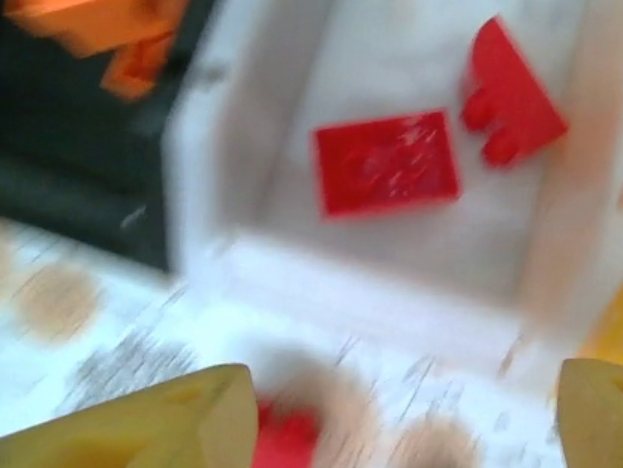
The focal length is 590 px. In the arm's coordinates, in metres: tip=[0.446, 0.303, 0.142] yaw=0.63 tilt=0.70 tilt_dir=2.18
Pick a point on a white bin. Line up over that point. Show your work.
White bin: at (366, 284)
Going straight down, the gripper lands at: (397, 353)
Gap right in the image ≈ -0.010 m
Gap up in the image ≈ 0.022 m
Image right, in the arm's axes = (cos(yaw), sin(yaw)) = (cos(0.63), sin(0.63)) = (0.808, 0.589)
Image up, in the arm's axes = (-sin(yaw), cos(yaw)) = (-0.589, 0.808)
Move = gap right × image right + gap up × image up = -0.010 × (0.808, 0.589) + 0.022 × (-0.589, 0.808) = (-0.021, 0.012) m
Goal = tip + move = (0.446, 0.303) + (-0.021, 0.012) = (0.425, 0.315) m
Distance to move = √((-0.021)² + 0.012²) = 0.024 m
Lined up already (within 0.02 m)? 0.024 ≥ 0.02, so no
